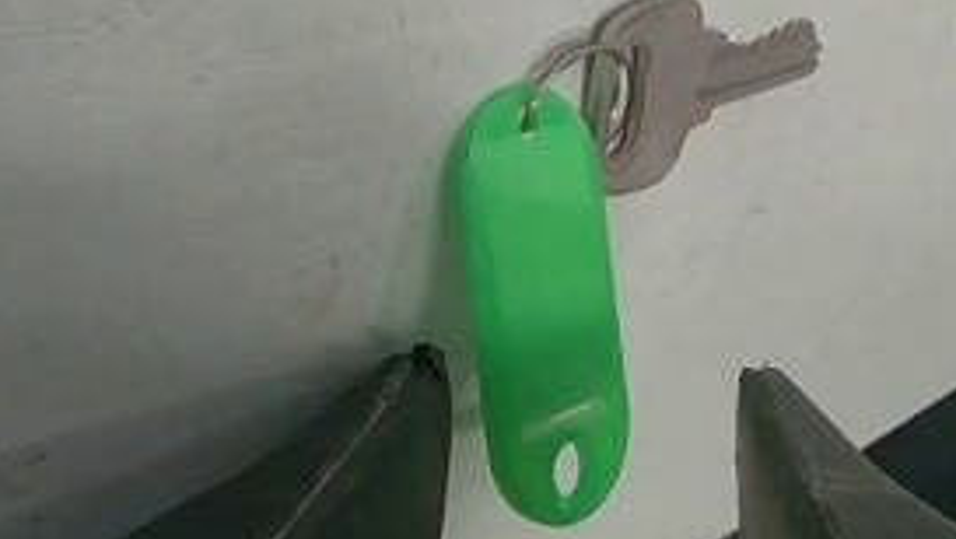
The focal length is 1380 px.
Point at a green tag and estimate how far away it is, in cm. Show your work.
Position in the image: (530, 162)
Edge pixels: (517, 85), (567, 523)
Size in pixels = √((567 - 517)² + (523 - 85)²) = 441 px
Actual size ≈ 4.9 cm
Distance = focal length · actual size / size in pixels = 1380 · 4.9 / 441 = 15.3 cm
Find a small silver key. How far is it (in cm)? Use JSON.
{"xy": [691, 71], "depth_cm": 17.5}
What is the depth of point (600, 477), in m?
0.16
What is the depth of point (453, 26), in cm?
13.9
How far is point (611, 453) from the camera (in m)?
0.16
